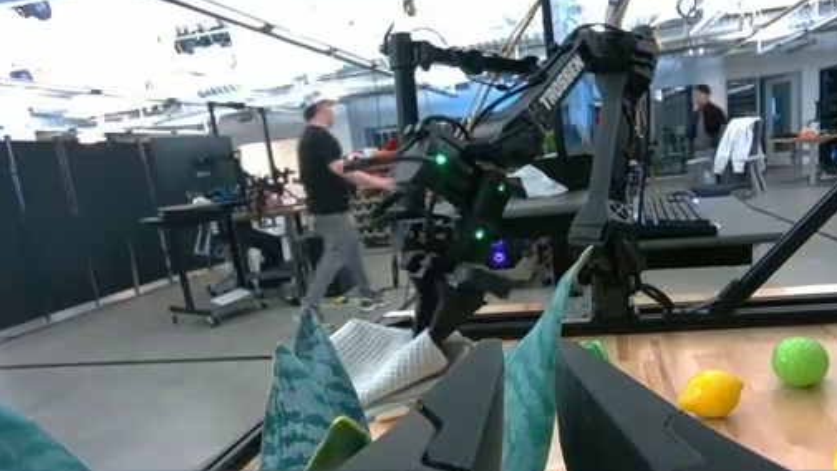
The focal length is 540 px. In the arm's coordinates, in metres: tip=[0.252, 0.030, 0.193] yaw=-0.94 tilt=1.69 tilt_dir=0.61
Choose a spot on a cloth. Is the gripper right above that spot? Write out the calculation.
Cloth: at (9, 463)
Where the gripper would land: below the picture
Offset right in the picture: about -0.139 m
Offset up in the picture: about 0.023 m
Picture right, in the arm's axes = (cos(yaw), sin(yaw)) = (cos(-0.94), sin(-0.94)) = (0.590, -0.808)
Picture up, in the arm's axes = (-sin(yaw), cos(yaw)) = (0.808, 0.590)
Move = offset right * picture right + offset up * picture up = -0.139 * (0.590, -0.808) + 0.023 * (0.808, 0.590) = (-0.063, 0.126) m
New position = tip + move = (0.252, 0.030) + (-0.063, 0.126) = (0.189, 0.156) m
Length of the move = sqrt((-0.063)^2 + 0.126^2) = 0.141 m
Lined up (within 0.02 m)? 0.141 >= 0.02, so no
